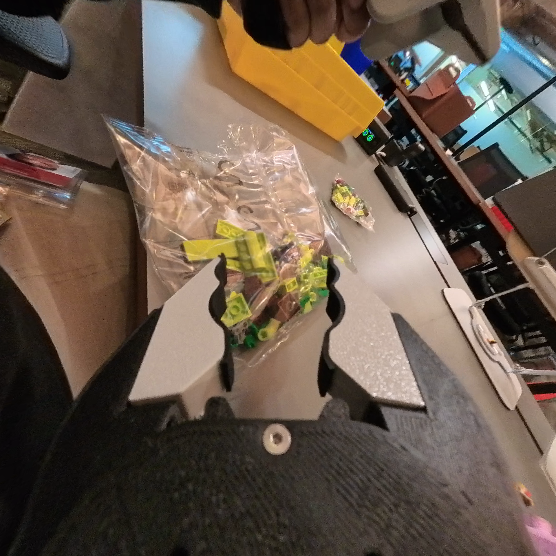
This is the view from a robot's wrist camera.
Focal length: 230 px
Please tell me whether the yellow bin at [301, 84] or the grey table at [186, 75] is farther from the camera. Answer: The yellow bin.
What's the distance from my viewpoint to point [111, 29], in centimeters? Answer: 28 centimeters.
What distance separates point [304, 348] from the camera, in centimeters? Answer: 19 centimeters.
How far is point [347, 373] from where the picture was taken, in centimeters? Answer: 7 centimeters.
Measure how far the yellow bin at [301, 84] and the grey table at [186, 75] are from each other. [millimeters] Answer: 195 millimeters.
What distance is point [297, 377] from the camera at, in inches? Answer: 7 inches.
